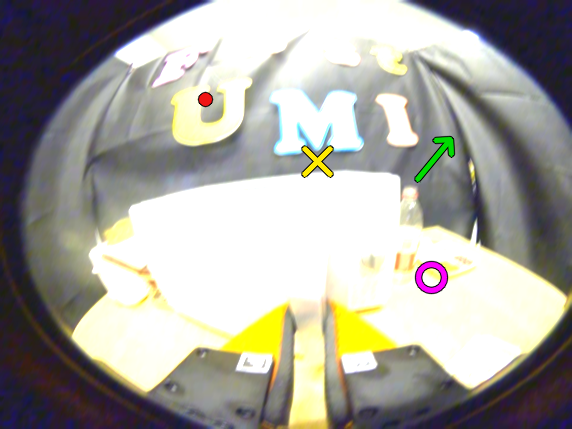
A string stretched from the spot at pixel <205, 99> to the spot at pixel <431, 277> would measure 1015 mm.
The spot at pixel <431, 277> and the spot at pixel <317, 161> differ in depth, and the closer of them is the spot at pixel <431, 277>.
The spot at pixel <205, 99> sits 592 mm from the camera.
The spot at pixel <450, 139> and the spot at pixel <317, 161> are 746 mm apart.
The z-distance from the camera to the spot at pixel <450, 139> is 619 mm.
